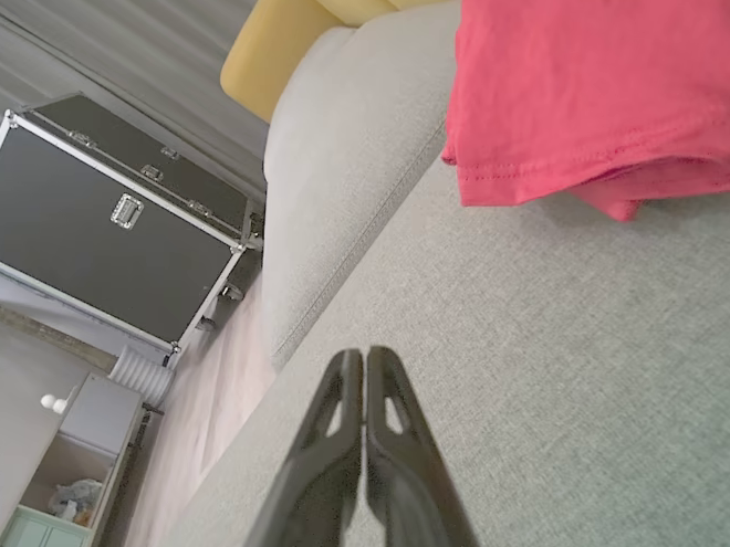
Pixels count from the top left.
### What is the distance between the camera and the garment seen at (613, 48)?
About 0.19 m

### What is the distance between the camera and pixel (191, 384)?
About 2.81 m

### What is the distance between the camera and the black flight case seen at (103, 222)?
About 2.58 m

